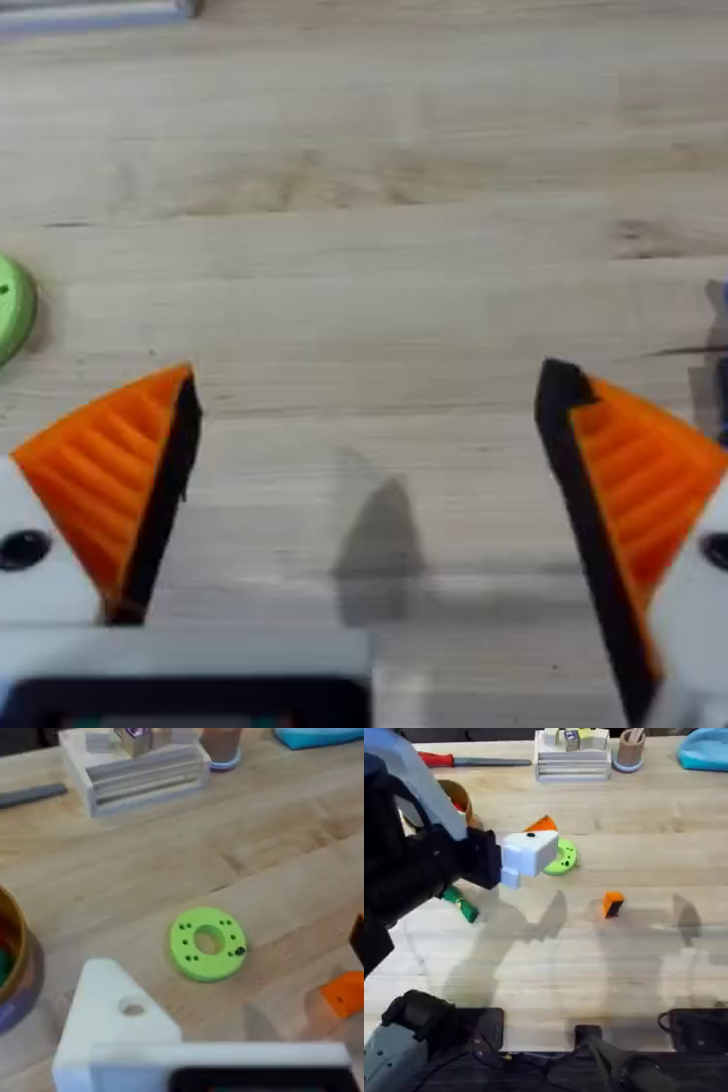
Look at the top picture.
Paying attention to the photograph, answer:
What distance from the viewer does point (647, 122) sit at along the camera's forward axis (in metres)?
0.465

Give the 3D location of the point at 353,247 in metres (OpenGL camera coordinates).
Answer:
(-0.007, 0.073, -0.462)

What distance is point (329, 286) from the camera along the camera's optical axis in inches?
17.94

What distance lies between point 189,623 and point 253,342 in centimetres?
16.4

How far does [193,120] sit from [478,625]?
0.371 meters

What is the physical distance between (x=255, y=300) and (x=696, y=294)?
0.856 feet

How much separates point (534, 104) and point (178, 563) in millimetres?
359

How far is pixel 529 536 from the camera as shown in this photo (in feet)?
1.308

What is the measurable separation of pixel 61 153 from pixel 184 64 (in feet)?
0.350

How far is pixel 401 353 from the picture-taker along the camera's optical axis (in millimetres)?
438

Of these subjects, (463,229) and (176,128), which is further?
(176,128)

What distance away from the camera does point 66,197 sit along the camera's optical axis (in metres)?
0.497

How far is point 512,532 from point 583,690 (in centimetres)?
8.3

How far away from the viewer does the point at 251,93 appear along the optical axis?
0.506 meters

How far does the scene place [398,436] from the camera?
423mm

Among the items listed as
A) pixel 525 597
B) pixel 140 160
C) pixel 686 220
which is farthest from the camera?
pixel 140 160

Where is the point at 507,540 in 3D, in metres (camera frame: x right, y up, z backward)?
(0.076, -0.095, -0.399)

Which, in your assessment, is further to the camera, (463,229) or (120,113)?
(120,113)

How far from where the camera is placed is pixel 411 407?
42.7 cm

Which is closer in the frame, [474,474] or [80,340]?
[474,474]

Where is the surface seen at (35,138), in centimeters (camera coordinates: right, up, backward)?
(-23.1, 15.9, -51.5)

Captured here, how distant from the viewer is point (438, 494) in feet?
1.347

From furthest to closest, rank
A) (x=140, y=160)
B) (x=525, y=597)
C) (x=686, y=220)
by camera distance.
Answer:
(x=140, y=160), (x=686, y=220), (x=525, y=597)
